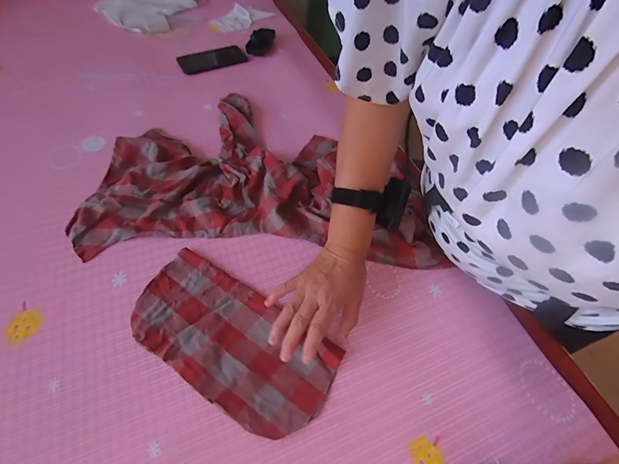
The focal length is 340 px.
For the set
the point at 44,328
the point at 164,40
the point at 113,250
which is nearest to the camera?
the point at 44,328

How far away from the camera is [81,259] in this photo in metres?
0.50

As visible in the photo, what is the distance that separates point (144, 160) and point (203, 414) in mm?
440

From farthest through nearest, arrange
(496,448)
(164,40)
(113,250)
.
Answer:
(164,40) > (113,250) > (496,448)

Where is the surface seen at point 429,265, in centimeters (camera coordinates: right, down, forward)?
(18.7, 5.1, 52.1)

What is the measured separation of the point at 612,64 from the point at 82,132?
797 mm

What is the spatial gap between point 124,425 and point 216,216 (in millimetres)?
294

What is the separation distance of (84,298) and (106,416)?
0.524 feet

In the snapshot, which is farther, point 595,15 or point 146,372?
point 146,372

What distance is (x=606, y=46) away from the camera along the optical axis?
0.488 ft

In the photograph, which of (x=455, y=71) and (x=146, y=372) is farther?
(x=146, y=372)

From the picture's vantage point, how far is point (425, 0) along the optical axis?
9.18 inches

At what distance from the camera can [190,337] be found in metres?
0.45

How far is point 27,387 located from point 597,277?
0.57 m

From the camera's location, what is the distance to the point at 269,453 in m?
0.39

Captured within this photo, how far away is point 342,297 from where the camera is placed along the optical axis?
0.42 metres

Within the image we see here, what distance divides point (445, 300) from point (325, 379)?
20.9cm

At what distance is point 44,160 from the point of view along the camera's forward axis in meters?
0.61

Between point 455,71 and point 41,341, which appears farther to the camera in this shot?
point 41,341

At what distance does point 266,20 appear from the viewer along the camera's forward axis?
105.0 centimetres

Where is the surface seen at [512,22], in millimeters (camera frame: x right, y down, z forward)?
(116, -120, 185)

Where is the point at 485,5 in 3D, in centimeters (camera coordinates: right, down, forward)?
(10.6, -13.6, 19.5)

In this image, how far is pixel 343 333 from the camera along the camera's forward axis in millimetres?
445
